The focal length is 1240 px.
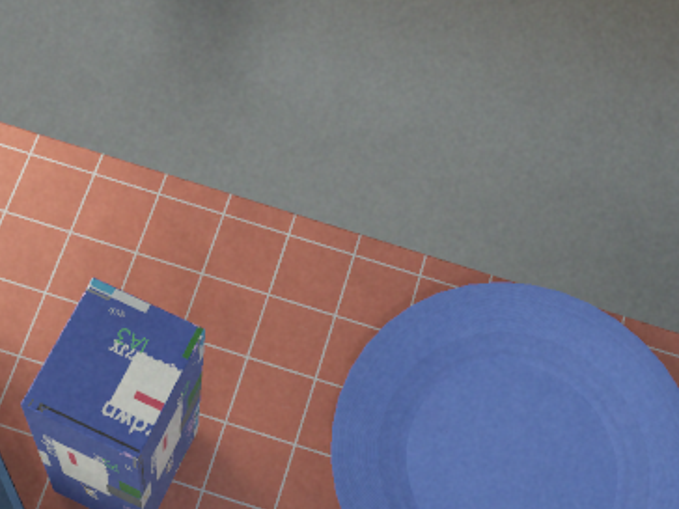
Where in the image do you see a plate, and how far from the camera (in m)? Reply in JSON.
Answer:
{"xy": [517, 467], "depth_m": 0.880}

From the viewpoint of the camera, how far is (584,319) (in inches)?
36.08

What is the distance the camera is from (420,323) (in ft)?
2.95

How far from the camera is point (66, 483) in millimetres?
790

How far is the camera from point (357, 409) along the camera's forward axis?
34.15 inches

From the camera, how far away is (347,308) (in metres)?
0.92

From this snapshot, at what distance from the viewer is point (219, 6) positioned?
2052 millimetres
